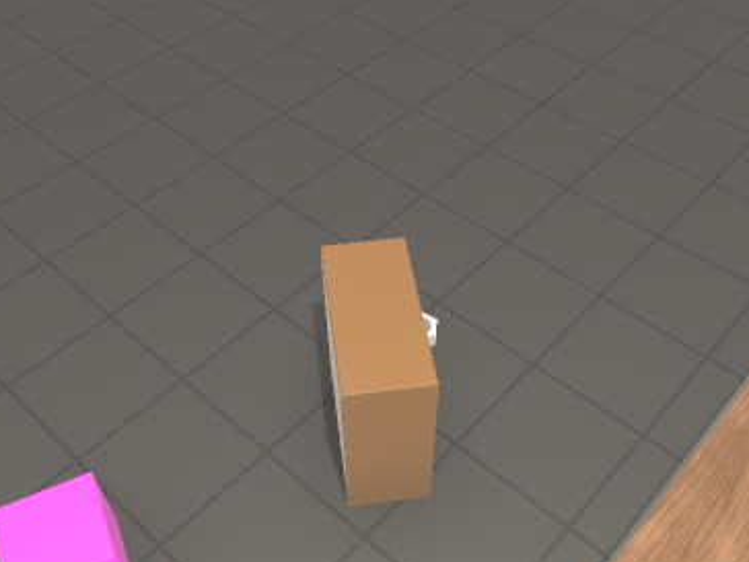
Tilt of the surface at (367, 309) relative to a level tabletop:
0 degrees
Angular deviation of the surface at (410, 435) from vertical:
0 degrees
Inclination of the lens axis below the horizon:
47 degrees
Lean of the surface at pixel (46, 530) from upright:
90 degrees
